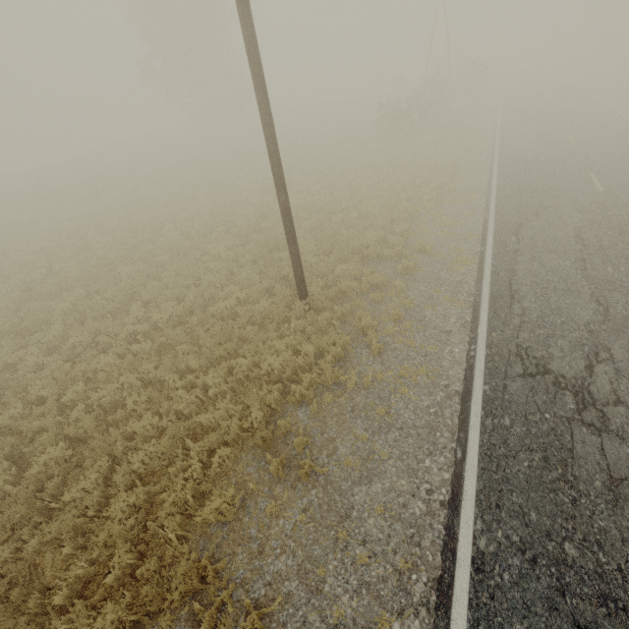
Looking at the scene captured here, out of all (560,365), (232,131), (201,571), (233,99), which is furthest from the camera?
(232,131)

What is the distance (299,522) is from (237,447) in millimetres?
1948

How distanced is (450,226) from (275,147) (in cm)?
796

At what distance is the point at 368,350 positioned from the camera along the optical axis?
762 centimetres

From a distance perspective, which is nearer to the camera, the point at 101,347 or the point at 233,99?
the point at 101,347

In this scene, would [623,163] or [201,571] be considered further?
[623,163]

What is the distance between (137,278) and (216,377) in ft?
20.6

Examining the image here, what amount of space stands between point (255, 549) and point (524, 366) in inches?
236

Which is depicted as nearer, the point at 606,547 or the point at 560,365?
the point at 606,547

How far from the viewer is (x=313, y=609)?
4.14m

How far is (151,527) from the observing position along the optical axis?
5180mm

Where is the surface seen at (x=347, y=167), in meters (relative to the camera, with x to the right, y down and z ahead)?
(1.99, -8.86, 18.97)

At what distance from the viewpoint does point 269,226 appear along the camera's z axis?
43.4ft

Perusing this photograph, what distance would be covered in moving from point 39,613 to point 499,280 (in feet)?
37.3

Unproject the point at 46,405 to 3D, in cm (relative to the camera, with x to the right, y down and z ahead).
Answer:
(-621, 211, 729)

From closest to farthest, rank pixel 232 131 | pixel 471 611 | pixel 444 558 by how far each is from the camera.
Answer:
pixel 471 611, pixel 444 558, pixel 232 131

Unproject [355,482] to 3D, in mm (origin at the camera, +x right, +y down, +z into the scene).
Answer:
(688, 2826, 5305)

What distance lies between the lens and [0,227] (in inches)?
758

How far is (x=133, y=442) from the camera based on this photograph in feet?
21.1

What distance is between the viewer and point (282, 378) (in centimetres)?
747
